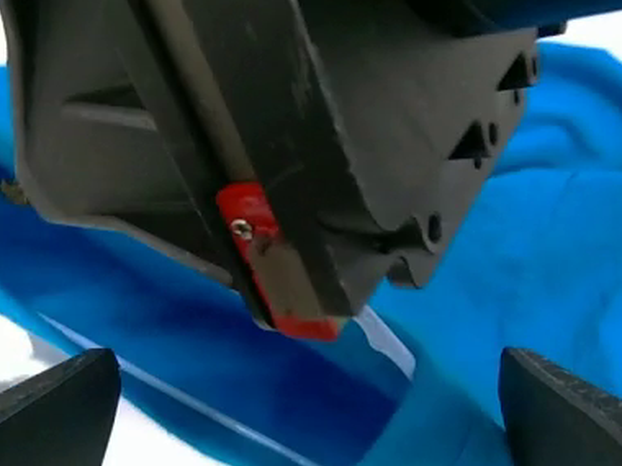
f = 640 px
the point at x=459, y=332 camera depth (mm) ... 284
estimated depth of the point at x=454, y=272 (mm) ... 298
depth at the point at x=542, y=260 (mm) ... 295
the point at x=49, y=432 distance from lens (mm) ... 114
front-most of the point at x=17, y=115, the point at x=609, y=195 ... point at x=17, y=115
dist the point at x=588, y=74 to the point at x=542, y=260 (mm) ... 96
